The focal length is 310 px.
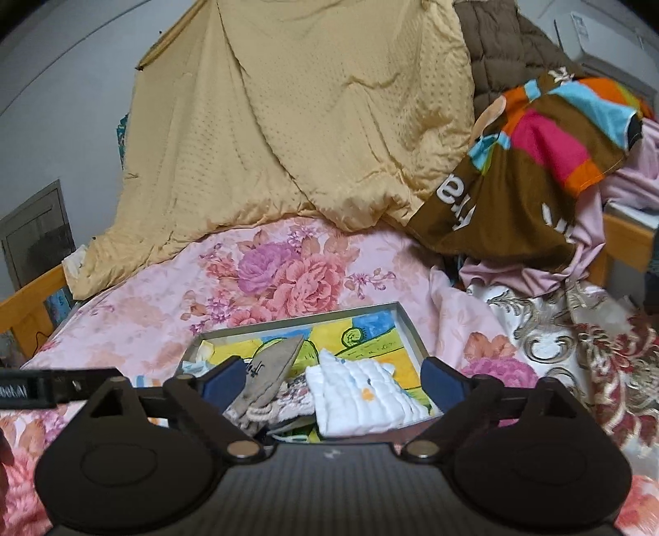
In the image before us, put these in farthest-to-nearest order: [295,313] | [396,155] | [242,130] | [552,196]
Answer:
[242,130]
[396,155]
[295,313]
[552,196]

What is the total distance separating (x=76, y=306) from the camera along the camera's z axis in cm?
57.0

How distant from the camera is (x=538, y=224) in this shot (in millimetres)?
349

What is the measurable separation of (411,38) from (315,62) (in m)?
0.326

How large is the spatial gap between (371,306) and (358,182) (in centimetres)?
29.2

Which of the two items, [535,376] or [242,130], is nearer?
[535,376]

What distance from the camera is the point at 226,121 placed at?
2.572ft

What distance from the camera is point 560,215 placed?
35.7 centimetres

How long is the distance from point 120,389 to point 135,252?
0.800 metres

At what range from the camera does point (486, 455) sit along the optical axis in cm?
5.0

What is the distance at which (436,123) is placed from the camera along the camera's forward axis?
0.591 metres

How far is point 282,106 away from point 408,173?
0.439m

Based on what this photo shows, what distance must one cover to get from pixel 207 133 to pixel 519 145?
79.5 cm

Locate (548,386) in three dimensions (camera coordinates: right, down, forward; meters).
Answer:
(0.067, 0.031, 0.074)

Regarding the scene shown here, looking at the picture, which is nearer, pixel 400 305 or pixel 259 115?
pixel 400 305

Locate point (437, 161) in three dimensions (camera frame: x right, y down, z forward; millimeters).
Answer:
(217, -263, 580)

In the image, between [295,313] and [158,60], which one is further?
[158,60]

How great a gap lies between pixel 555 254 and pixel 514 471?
410 mm

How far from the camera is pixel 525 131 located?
369 mm

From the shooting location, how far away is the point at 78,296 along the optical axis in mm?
559

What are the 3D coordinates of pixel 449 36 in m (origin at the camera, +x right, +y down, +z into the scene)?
(0.262, -0.569, 0.484)

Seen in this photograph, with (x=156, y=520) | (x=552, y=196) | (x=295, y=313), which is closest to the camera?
(x=156, y=520)

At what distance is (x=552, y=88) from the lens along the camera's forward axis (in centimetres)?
39.2
